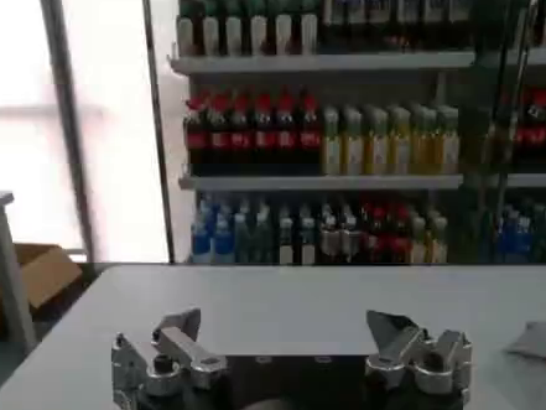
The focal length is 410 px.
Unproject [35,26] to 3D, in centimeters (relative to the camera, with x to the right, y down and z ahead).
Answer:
(-106.9, -80.0, 181.6)

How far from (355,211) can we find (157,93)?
0.754 metres

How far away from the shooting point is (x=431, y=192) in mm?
1486

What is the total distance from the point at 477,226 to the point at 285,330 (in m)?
1.010

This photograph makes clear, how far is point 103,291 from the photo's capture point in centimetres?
51.3

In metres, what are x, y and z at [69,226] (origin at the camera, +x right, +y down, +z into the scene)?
(-1.061, 0.110, 2.093)

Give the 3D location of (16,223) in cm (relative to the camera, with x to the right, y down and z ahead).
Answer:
(-135.6, 9.8, 210.6)

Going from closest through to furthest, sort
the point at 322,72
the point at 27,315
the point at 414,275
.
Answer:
the point at 414,275
the point at 27,315
the point at 322,72

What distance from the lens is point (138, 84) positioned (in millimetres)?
1864

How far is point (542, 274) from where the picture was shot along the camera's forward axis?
540 millimetres

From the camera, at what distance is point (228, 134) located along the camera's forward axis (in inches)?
50.34

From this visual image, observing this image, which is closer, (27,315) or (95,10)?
(27,315)

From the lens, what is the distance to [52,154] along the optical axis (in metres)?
1.984

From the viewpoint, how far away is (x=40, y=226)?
6.903ft

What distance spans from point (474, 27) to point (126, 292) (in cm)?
120.2

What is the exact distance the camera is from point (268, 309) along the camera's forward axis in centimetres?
47.2

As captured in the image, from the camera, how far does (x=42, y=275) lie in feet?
5.912

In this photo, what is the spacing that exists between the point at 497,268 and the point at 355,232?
78.4 centimetres

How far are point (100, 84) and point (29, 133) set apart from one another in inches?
17.92

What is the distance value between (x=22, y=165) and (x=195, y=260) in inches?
48.26

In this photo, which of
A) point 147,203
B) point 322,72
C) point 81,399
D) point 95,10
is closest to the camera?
point 81,399

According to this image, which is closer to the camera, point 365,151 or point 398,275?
point 398,275

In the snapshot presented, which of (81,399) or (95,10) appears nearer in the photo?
(81,399)
